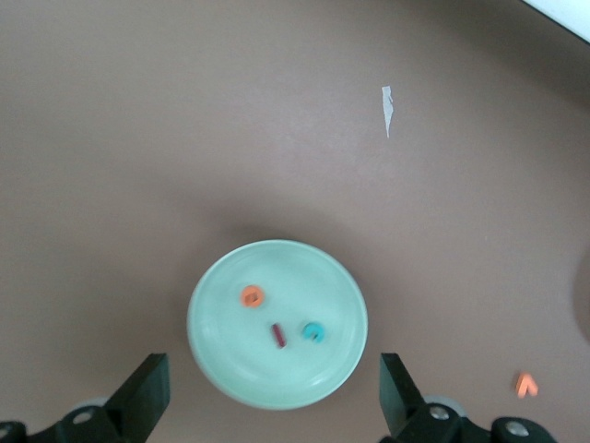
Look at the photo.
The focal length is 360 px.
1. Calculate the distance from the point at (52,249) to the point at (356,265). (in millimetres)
Best guess: 356 mm.
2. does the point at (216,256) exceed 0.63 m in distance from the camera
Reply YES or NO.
NO.
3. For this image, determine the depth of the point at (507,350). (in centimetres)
About 41.9 cm.
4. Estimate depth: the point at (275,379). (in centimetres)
Around 42.2 cm.
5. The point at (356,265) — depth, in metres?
That's 0.409 m.
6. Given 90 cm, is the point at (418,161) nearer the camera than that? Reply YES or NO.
YES.
